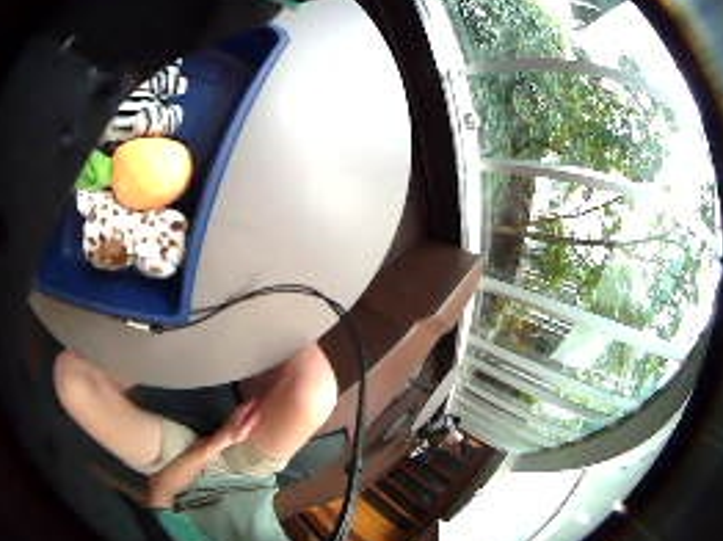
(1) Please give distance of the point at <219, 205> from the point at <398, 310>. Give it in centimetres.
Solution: Best guess: 91.2 centimetres.
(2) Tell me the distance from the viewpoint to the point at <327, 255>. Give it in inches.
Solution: Depth: 16.2 inches.
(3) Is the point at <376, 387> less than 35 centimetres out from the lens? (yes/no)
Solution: No.
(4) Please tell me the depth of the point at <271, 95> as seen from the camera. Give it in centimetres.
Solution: Looks like 23.1 centimetres.
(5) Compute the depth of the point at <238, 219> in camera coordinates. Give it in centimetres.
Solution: It's roughly 27.8 centimetres from the lens.
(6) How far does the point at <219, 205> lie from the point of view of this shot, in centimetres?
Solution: Its depth is about 25.4 centimetres.
